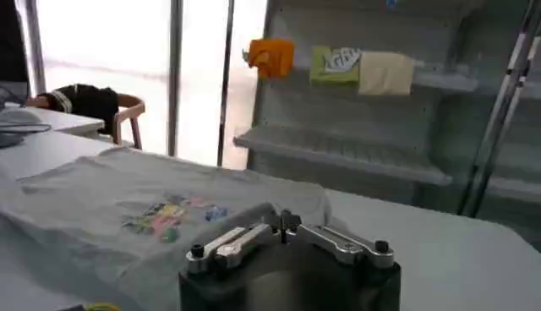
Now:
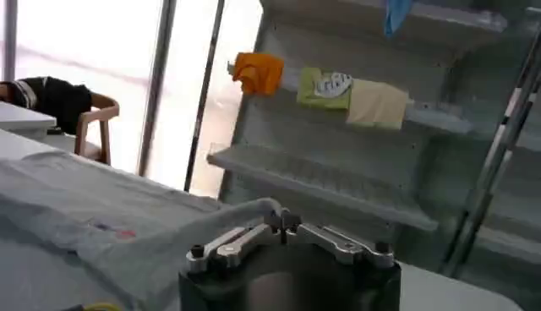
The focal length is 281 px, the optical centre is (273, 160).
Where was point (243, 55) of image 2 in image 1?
[256, 42]
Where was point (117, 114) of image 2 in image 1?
[143, 110]
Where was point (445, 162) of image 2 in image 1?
[455, 120]
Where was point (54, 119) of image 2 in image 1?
[102, 121]
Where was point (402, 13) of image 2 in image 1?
out of view
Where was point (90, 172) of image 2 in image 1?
[150, 160]
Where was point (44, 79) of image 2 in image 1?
[75, 87]
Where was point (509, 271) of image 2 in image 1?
[526, 217]
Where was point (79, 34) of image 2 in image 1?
[97, 39]
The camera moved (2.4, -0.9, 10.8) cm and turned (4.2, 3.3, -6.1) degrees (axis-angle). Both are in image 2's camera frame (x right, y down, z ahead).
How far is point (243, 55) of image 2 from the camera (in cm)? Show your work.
In image 1: (256, 42)
Lens distortion: small
With the camera's turn undone = (256, 42) rotated by (-4.2, -3.3, 6.1) degrees = (252, 63)
Disparity in x = 252 - 243 = 9 px, too small to triangulate
Depth ~ 103.7 cm
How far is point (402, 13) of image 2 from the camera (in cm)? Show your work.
In image 1: out of view, so can't triangulate
Depth ~ 91.0 cm
